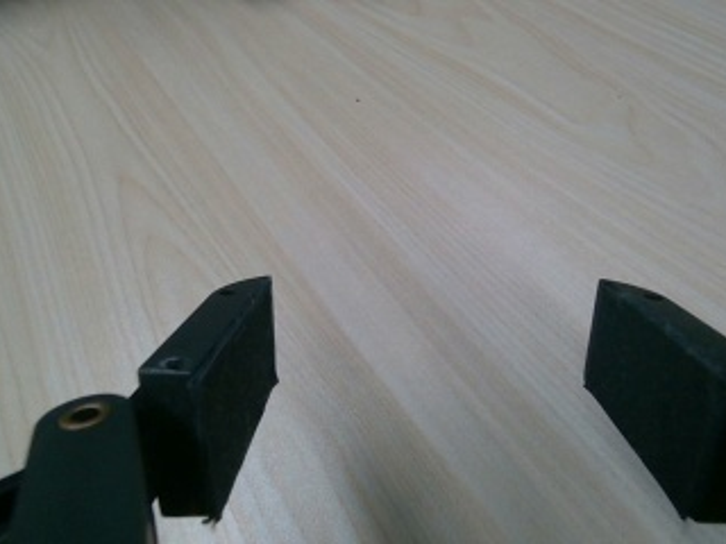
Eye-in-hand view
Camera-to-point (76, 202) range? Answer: 8.1 inches
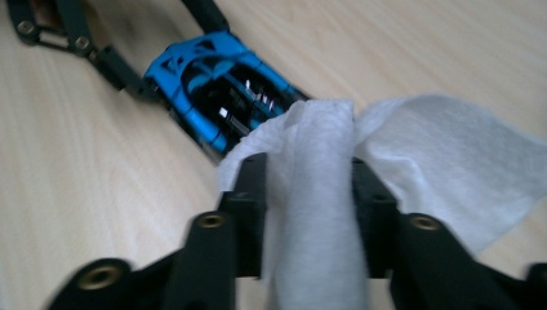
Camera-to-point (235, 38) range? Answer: 7.4 inches
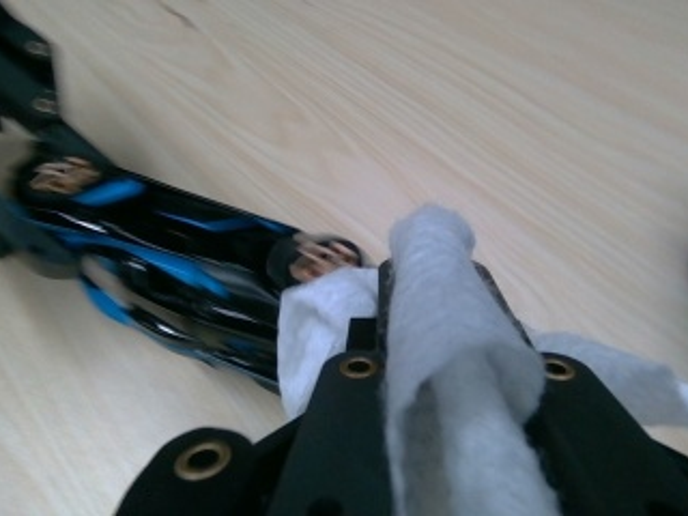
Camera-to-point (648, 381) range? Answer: 3.7 inches
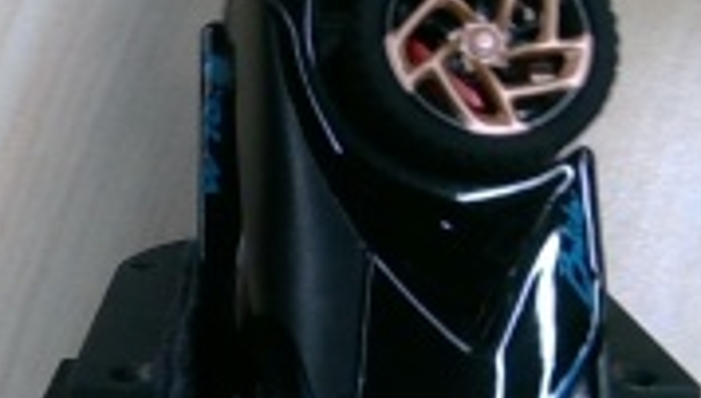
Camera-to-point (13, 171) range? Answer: 5.2 inches
